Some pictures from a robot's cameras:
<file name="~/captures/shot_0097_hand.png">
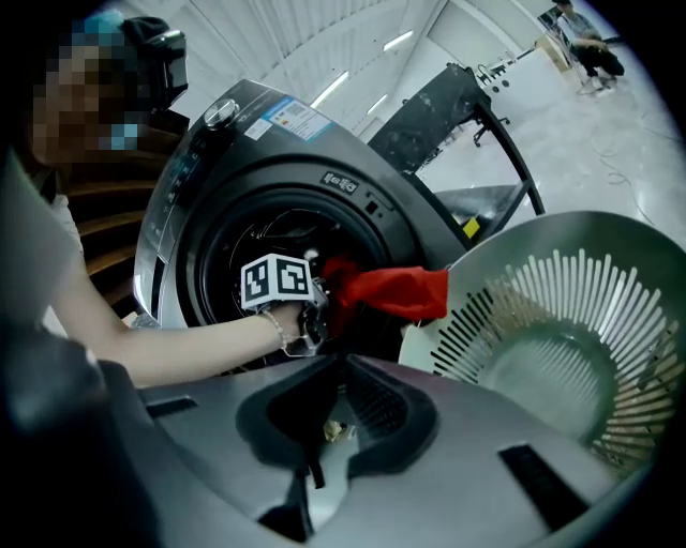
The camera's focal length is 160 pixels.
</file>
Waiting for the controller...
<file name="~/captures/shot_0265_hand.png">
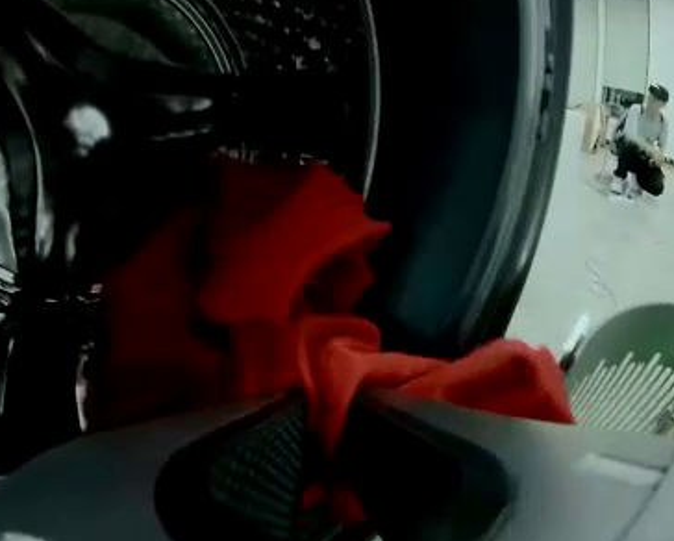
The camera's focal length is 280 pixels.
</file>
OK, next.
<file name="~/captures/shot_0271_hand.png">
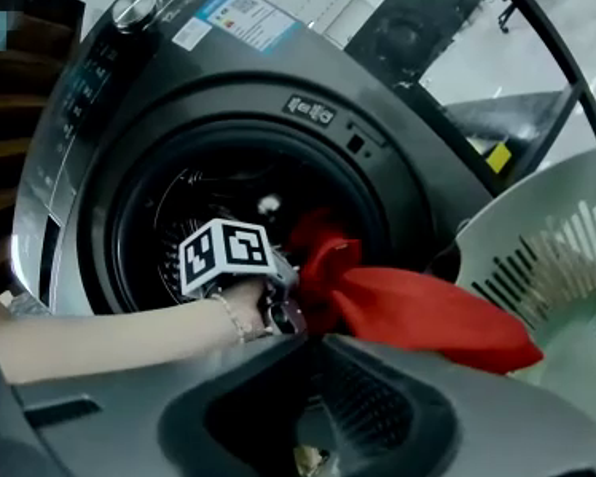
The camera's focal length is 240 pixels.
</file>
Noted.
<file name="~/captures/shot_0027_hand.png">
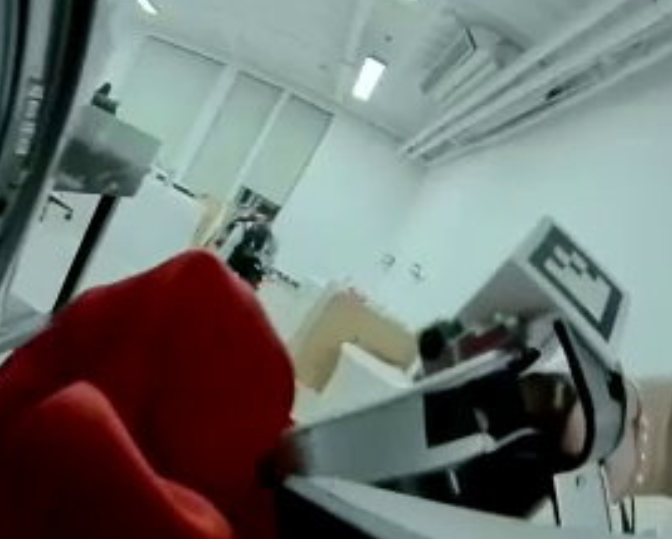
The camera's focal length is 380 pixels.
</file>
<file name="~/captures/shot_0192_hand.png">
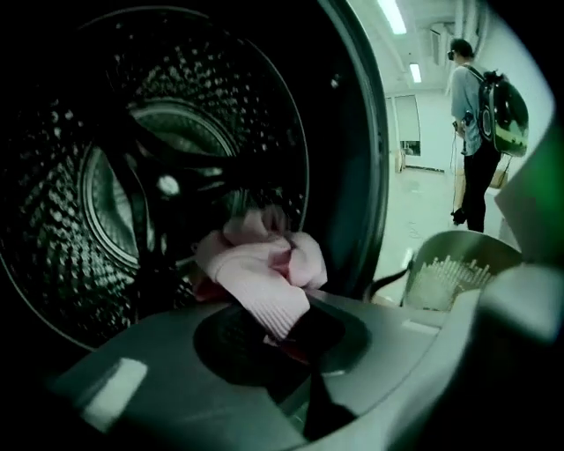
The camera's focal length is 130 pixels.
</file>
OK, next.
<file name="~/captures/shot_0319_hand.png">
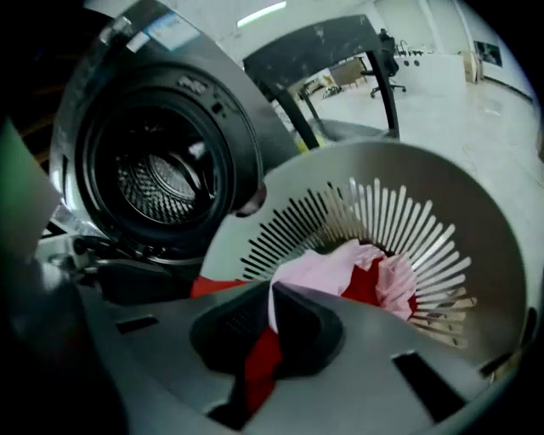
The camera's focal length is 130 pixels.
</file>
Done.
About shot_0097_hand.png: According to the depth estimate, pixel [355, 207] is 25.3 centimeters from the camera.
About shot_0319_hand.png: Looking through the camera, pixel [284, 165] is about 20.6 centimeters away.
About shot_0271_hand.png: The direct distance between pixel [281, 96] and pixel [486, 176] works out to 49.2 centimeters.
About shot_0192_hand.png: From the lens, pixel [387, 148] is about 14.6 centimeters away.
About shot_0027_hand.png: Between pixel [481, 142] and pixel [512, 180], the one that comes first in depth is pixel [512, 180].
